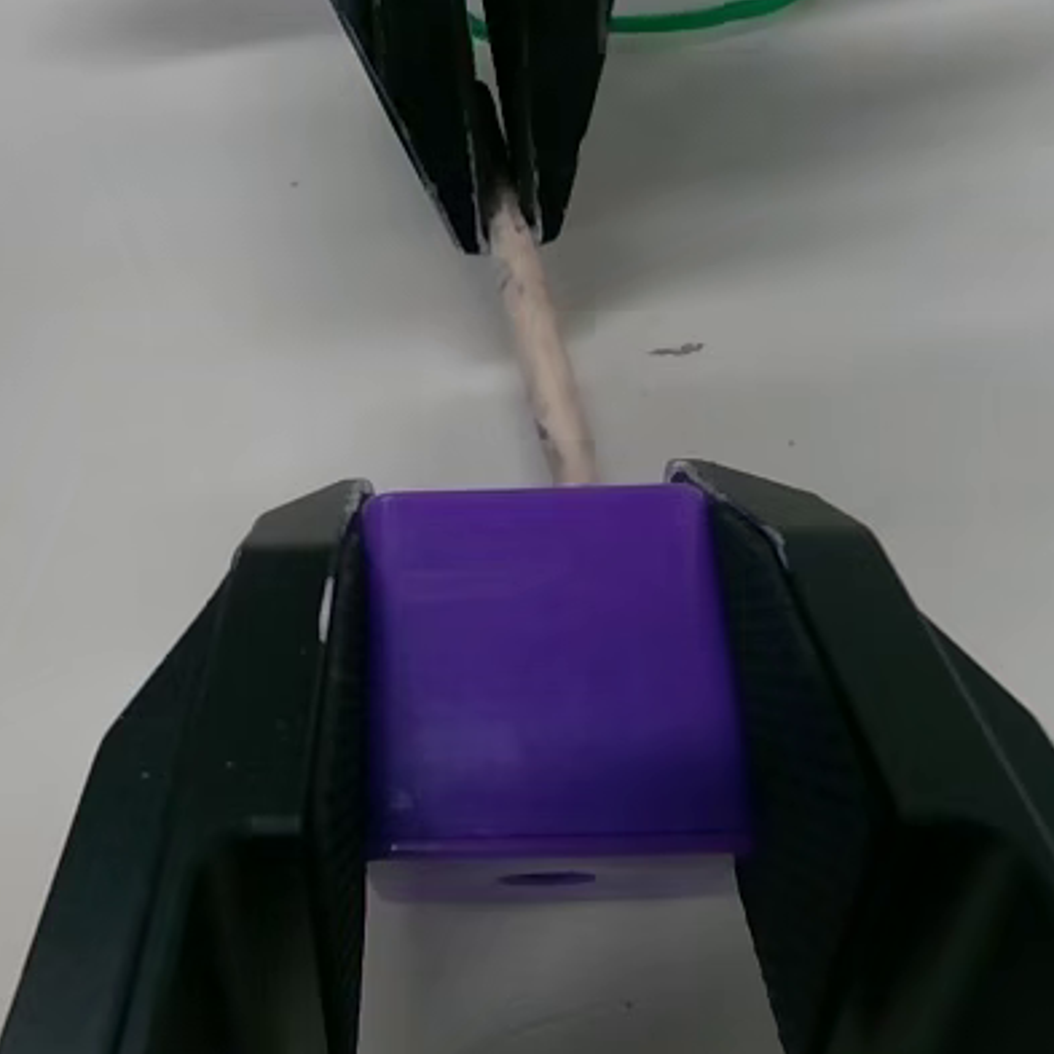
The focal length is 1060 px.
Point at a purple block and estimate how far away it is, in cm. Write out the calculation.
Location: (551, 674)
Edges: (372, 693), (731, 682)
Size in pixels = √((731 − 372)² + (693 − 682)²) = 359 px
Physical size ≈ 2.6 cm
Distance = focal length × physical size ÷ size in pixels = 1060 × 2.6 ÷ 359 = 7.7 cm
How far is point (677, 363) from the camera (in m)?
0.118
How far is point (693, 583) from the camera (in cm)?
8.0
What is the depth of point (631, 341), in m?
0.119
